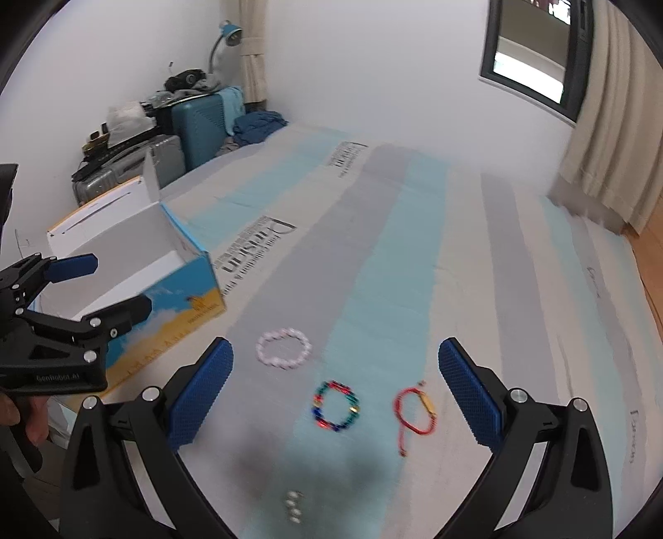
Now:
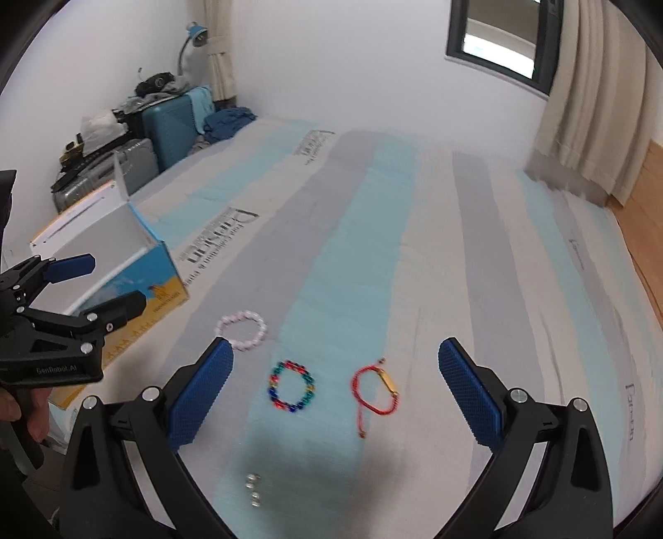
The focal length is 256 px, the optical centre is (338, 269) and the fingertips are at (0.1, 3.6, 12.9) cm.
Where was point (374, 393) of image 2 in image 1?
[415, 414]
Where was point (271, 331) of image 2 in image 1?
[315, 350]
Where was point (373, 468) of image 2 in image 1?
[412, 485]
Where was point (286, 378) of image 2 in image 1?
[331, 398]
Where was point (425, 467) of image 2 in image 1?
[457, 483]
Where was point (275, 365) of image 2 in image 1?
[319, 384]
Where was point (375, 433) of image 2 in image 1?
[415, 451]
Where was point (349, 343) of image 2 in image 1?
[391, 365]
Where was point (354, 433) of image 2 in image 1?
[396, 452]
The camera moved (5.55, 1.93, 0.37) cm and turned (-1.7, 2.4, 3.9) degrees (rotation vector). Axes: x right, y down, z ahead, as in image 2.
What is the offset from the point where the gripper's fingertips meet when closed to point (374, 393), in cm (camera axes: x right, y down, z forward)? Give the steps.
Match in image 1: (415, 414)
Lens distortion: too large to triangulate
Estimated depth ≈ 29.3 cm
Right of the camera ≈ 4.6 cm
Down from the camera ≈ 15.5 cm
From the fingertips = (right, down, depth) − fingertips = (4.6, 15.5, 29.3) − (0.1, 3.6, 12.9) = (4.5, 11.9, 16.4) cm
Would closing now pinch that exact spot? no
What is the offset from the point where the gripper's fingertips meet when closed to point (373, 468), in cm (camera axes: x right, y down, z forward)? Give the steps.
Match in image 1: (412, 485)
Lens distortion: too large to triangulate
Estimated depth ≈ 22.5 cm
Right of the camera ≈ 4.0 cm
Down from the camera ≈ 22.8 cm
From the fingertips = (right, down, depth) − fingertips = (4.0, 22.8, 22.5) − (0.1, 3.6, 12.9) = (3.9, 19.2, 9.6) cm
Would closing now pinch that exact spot? no
